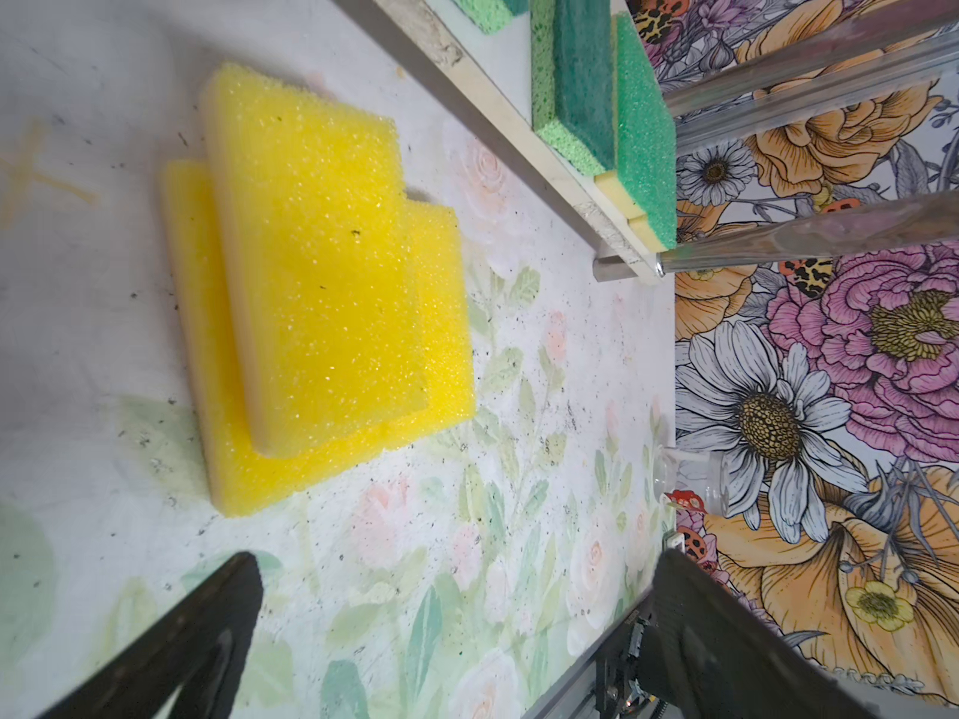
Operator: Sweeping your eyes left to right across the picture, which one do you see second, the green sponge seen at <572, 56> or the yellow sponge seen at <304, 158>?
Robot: the green sponge
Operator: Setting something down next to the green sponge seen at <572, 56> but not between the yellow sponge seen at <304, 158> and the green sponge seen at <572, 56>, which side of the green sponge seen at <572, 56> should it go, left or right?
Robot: right
